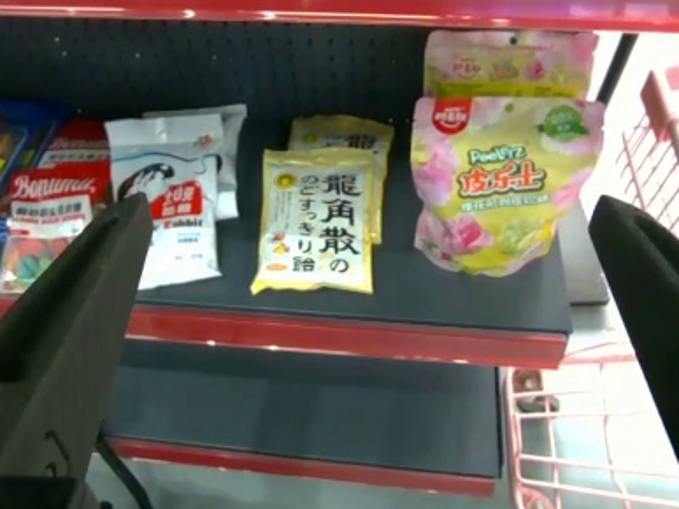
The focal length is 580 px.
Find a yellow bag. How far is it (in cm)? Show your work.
Position in the image: (316, 248)
Endpoints: (262, 219), (367, 223)
Size in pixels = √((367 − 262)² + (223 − 219)²) = 105 px
Real size ≈ 12.0 cm
Distance = focal length × real size ÷ size in pixels = 580 × 12.0 ÷ 105 = 66.3 cm
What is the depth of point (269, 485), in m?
0.980
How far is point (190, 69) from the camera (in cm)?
73.2
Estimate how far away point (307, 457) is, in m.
0.923
